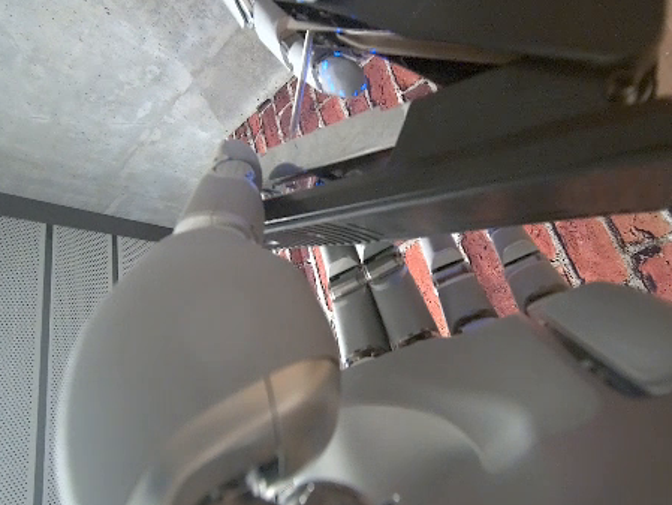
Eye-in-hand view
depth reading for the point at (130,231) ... 141.7 centimetres
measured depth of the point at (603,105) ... 7.4 centimetres
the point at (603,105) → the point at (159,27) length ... 99.2 centimetres
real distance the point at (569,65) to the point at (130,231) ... 160.7 centimetres
